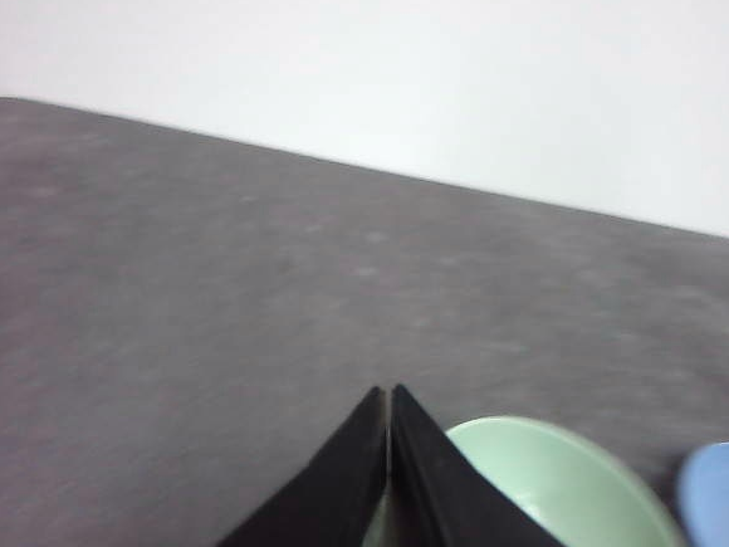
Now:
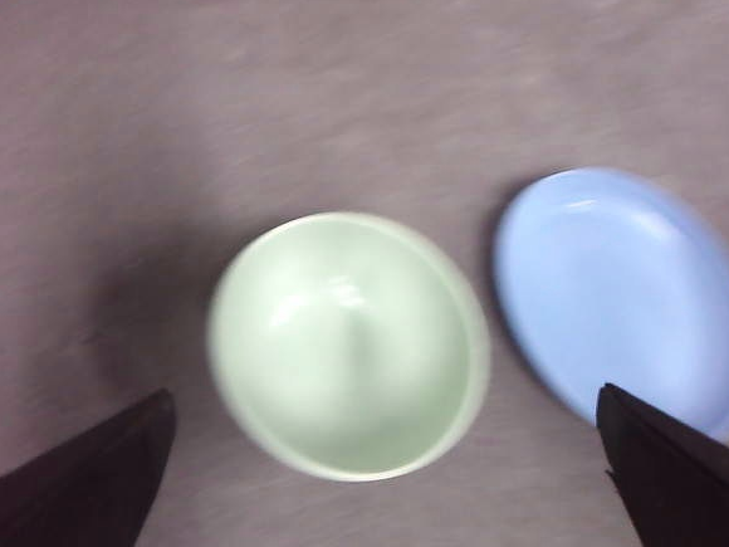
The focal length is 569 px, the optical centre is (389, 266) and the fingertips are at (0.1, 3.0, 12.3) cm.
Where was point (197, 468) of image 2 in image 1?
out of view
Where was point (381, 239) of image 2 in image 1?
[571, 452]
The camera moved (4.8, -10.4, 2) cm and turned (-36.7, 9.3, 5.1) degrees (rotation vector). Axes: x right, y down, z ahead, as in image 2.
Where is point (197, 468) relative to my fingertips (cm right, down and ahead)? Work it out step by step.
Match in image 1: out of view, so can't triangulate
Estimated depth ≈ 28.6 cm
Right of the camera ≈ -9.5 cm
Down from the camera ≈ 10.1 cm
Offset = (right, down, depth) − fingertips = (-9.5, 10.1, 28.6) − (0.1, 3.0, 12.3) = (-9.6, 7.1, 16.3) cm
If I closed now, would that point be between the fingertips? no
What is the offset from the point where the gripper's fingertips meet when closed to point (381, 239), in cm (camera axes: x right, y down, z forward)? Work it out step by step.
Match in image 1: (571, 452)
Lens distortion: small
Corrected for the turn = (571, 452) rotated by (36.7, -9.3, -5.1) degrees = (471, 62)
Parallax in y = 62 − 239 = -177 px
Pixels from centre = 62 − 266 = -204 px
Depth = (focal length × move down − pixels from centre × move ahead) / parallax = (569 × (-10.4) − (-204) × 2) / (-177) = (-5917.6 − (-408)) / (-177) = -5509.6 / (-177) = 31.1 cm
Right of the camera = (x − centre x) × depth / focal length = (381 − 389) × 31.1 / 569 = -0.4 cm
Down from the camera = (y − centre y) × depth / focal length = (239 − 266) × 31.1 / 569 = -1.5 cm
Offset = (right, down, depth) − fingertips = (-0.4, -1.5, 31.1) − (0.1, 3.0, 12.3) = (-0.5, -4.5, 18.8) cm
If I closed now, would that point be between the fingertips? no
